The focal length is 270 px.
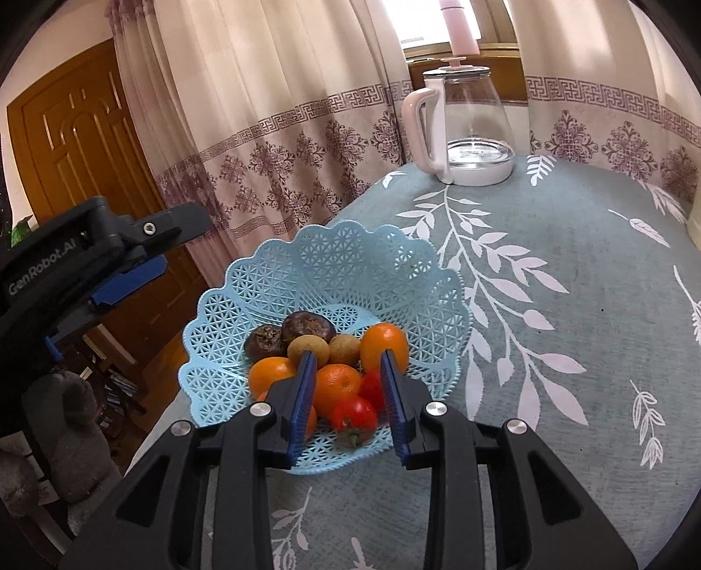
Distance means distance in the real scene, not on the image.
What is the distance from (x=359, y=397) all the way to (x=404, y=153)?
2.115ft

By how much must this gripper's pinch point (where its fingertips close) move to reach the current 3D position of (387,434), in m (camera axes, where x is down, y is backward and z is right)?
(0.044, -0.004, 0.020)

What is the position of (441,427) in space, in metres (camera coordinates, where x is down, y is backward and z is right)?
(0.038, -0.065, 0.026)

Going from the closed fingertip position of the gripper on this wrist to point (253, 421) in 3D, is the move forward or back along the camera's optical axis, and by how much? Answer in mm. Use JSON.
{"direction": "back", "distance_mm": 61}

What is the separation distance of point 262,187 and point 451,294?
961mm

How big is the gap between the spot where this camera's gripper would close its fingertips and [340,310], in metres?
0.125

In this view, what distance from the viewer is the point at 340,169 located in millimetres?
737

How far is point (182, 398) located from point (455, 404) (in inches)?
10.19

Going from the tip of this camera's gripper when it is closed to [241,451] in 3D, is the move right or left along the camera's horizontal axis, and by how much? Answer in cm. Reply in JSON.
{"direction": "left", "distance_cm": 2.9}

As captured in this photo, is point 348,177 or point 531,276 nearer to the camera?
point 531,276

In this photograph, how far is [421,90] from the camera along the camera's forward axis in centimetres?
29.5

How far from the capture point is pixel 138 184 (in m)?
1.183

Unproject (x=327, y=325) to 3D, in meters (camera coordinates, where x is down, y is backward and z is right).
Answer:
(0.029, -0.217, -0.017)

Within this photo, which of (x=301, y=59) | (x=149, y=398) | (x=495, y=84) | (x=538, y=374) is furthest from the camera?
(x=149, y=398)

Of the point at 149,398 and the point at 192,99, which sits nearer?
the point at 192,99

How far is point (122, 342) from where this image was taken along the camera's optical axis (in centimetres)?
128.6

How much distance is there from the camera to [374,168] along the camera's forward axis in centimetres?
65.2

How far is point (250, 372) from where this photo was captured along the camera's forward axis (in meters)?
0.181

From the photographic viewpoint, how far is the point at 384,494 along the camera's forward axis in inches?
5.09

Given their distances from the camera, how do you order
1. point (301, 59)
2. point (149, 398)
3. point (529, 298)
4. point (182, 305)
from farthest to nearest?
point (182, 305), point (149, 398), point (301, 59), point (529, 298)

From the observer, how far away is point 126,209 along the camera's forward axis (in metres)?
1.167

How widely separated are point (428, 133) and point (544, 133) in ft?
0.912

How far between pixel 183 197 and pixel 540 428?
1.542 m

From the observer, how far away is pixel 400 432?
0.221ft

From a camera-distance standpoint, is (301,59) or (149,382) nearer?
(301,59)

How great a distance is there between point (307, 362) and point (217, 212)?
1.424m

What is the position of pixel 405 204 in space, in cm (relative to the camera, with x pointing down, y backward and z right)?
(-12.0, -36.5, 8.1)
